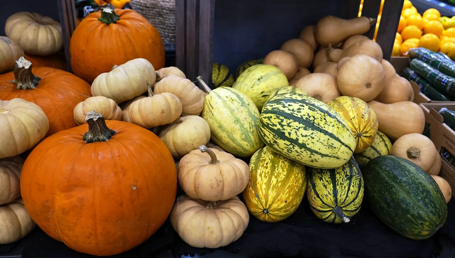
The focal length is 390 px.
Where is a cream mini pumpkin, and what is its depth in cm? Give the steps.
Pixel: (209, 221)
Opposite edges: (170, 220), (248, 222)
Span in the image = √((248 - 170)² + (222 - 220)²) = 78 px
Real span ≈ 13.6 cm
Distance = focal length × real span / span in the image = 390 × 13.6 / 78 = 68.0 cm
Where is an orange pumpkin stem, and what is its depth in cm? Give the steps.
Pixel: (97, 128)
Opposite edges: (90, 111), (102, 141)
Span in the image = √((102 - 90)² + (141 - 111)²) = 32 px
Real span ≈ 5.4 cm
Distance = focal length × real span / span in the image = 390 × 5.4 / 32 = 65.8 cm
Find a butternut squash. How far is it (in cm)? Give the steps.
Pixel: (340, 29)
Opposite edges: (316, 33), (375, 22)
Span in the image = √((375 - 316)² + (33 - 22)²) = 60 px
Real span ≈ 17.9 cm
Distance = focal length × real span / span in the image = 390 × 17.9 / 60 = 116.3 cm
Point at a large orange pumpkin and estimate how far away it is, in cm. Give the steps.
Pixel: (113, 43)
Opposite edges: (69, 50), (158, 34)
Span in the image = √((158 - 69)² + (50 - 34)²) = 90 px
Real span ≈ 20.9 cm
Distance = focal length × real span / span in the image = 390 × 20.9 / 90 = 90.6 cm
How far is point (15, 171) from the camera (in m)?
0.671
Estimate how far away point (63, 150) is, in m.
0.625
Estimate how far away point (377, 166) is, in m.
0.798
